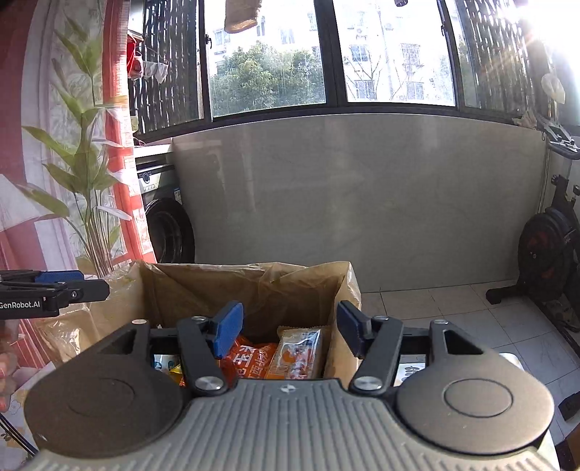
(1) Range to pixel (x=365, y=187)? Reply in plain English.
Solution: Pixel (x=365, y=187) has a depth from the camera of 1.30 metres.
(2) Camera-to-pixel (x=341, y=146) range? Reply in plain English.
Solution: The distance between the camera and pixel (x=341, y=146) comes out to 1.25 metres.
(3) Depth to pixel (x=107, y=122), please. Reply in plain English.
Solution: From where the picture was taken, pixel (x=107, y=122) is about 0.59 metres away.
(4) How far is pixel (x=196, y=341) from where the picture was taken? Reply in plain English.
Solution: The depth of pixel (x=196, y=341) is 0.08 metres.
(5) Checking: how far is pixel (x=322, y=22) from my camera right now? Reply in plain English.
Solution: The image puts pixel (x=322, y=22) at a depth of 1.15 metres.
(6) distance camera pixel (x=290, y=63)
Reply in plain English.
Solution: Pixel (x=290, y=63) is at a depth of 1.27 metres.
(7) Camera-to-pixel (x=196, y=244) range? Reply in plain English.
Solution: From the viewpoint of this photo, pixel (x=196, y=244) is 1.54 metres away.
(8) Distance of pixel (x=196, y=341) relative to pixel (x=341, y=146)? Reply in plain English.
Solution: Pixel (x=341, y=146) and pixel (x=196, y=341) sit about 1.30 metres from each other.
